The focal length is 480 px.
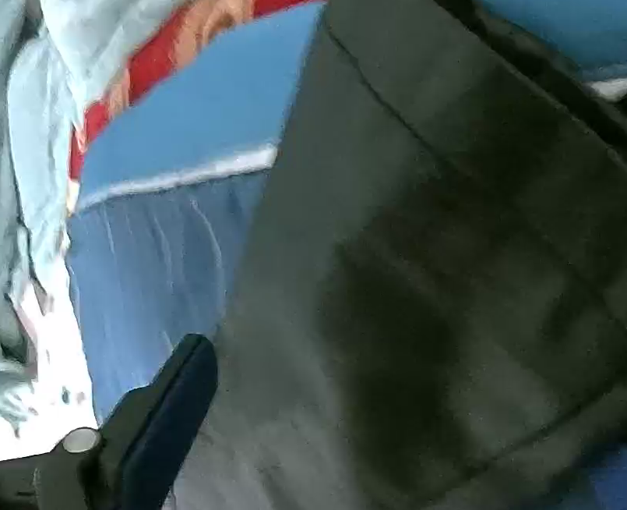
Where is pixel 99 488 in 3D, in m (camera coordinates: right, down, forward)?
(-0.037, 0.039, 0.068)

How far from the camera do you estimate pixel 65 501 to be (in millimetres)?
61

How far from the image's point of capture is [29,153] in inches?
21.08

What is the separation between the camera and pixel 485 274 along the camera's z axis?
0.095 meters

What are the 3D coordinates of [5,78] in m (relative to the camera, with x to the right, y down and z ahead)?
(-0.419, -0.219, 0.511)

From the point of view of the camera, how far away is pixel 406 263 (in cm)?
10.5

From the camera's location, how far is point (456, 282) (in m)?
0.099

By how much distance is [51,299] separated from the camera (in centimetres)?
55.8

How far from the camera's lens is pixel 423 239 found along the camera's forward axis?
10.2cm

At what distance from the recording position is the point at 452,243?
0.323 ft

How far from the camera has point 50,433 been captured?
0.700m

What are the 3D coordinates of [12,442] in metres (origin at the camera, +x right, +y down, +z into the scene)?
(-0.697, 0.431, 0.880)
